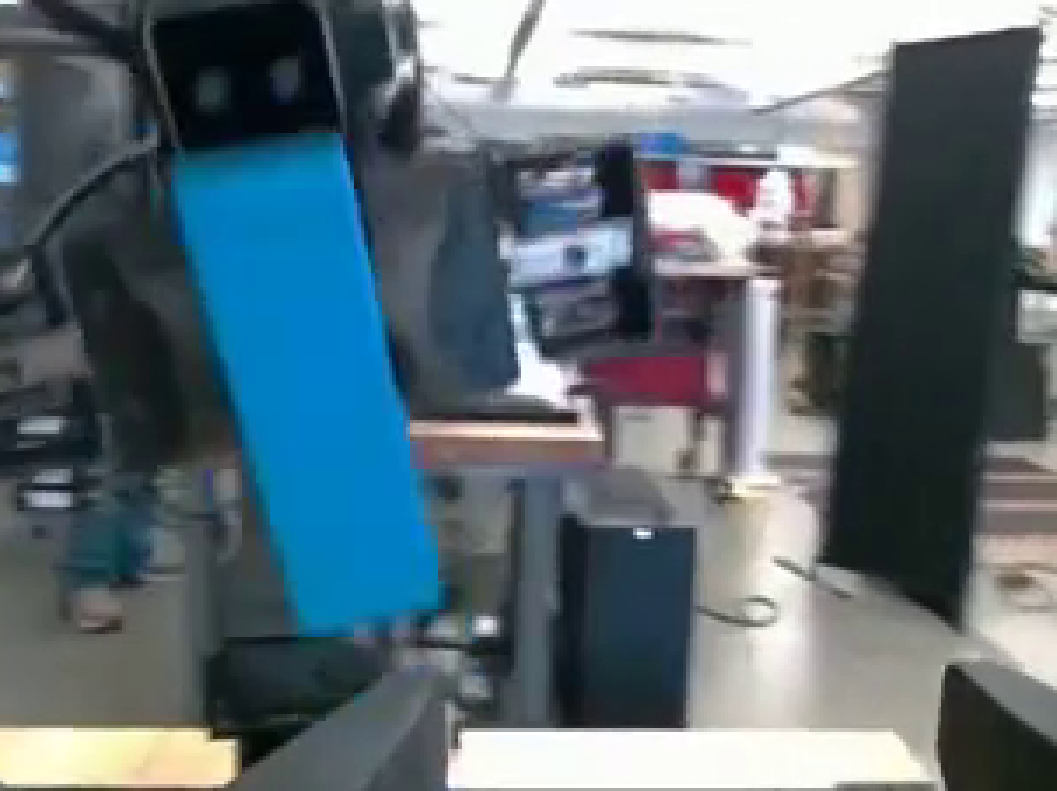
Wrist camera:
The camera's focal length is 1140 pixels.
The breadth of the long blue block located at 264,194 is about 0.030 meters.
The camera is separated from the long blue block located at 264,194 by 0.202 meters.
